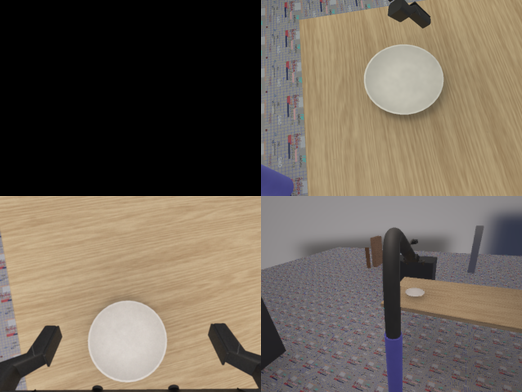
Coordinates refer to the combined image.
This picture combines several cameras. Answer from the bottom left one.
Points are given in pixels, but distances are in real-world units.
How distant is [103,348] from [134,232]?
0.804 ft

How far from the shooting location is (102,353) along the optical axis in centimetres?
33.8

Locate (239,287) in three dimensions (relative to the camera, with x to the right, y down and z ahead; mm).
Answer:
(235, -15, 399)

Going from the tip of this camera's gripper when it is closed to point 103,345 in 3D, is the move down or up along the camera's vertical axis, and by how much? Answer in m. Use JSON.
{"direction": "down", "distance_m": 0.070}

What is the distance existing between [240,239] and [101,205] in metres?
0.318

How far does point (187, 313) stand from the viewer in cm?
37.8

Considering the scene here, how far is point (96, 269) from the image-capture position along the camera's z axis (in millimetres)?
373

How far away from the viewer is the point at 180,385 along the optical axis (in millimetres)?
354

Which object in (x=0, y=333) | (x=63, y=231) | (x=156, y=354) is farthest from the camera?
(x=0, y=333)

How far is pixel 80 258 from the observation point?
1.223 feet

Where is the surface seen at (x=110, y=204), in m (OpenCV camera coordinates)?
(-0.043, -0.192, 0.398)

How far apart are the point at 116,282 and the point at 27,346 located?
0.202 metres

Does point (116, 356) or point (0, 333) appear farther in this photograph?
point (0, 333)

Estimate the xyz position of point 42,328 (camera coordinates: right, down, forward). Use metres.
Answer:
(-0.165, 0.064, 0.345)

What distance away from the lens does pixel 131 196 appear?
1.332 feet

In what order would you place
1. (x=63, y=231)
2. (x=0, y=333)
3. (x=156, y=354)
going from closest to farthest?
1. (x=156, y=354)
2. (x=63, y=231)
3. (x=0, y=333)

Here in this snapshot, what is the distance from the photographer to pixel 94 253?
0.377m

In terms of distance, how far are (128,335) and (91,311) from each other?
0.086 meters

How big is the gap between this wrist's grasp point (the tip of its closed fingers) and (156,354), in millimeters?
227

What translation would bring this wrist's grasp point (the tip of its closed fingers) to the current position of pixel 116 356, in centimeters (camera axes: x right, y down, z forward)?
(-3.0, 9.0, 21.1)

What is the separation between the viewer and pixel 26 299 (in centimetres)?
35.0

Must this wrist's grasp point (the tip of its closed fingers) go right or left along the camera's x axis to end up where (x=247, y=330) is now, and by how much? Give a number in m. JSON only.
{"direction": "right", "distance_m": 0.241}

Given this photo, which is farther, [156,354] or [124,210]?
[124,210]

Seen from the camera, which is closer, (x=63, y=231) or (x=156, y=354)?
(x=156, y=354)

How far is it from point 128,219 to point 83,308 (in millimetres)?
211

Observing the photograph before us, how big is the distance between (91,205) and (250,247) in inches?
14.29

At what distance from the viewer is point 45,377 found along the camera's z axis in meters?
0.332
